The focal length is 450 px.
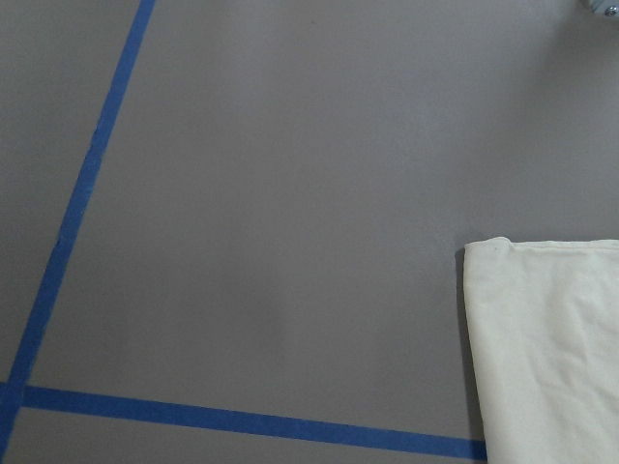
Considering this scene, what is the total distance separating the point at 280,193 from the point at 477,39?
0.222 metres

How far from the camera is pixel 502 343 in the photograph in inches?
10.60

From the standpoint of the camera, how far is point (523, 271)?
29.4cm

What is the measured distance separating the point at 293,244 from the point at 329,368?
0.247 feet

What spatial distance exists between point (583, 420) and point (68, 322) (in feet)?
0.951

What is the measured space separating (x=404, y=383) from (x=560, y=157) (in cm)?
21.4

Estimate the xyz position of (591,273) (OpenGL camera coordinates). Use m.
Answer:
(0.190, -0.026, -0.303)

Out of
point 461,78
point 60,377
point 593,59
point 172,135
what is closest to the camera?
point 60,377

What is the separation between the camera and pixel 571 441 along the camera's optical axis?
25.0 cm

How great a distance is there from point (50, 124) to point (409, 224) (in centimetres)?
22.9

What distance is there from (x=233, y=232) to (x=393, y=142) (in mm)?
130

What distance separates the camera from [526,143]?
0.337m

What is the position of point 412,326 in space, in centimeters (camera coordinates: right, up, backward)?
(6.1, -5.5, -26.8)

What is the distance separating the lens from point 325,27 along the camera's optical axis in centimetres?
33.9

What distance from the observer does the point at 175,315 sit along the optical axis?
0.244 m

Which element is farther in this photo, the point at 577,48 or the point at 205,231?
the point at 577,48

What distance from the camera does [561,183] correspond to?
330mm

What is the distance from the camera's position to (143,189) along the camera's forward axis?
10.48 inches

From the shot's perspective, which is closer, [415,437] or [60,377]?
[60,377]

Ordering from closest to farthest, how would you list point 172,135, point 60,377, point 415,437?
point 60,377
point 415,437
point 172,135

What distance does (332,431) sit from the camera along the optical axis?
0.782ft

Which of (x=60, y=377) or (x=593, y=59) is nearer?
(x=60, y=377)

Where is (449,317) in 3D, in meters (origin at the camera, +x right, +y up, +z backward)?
(0.085, -0.051, -0.275)
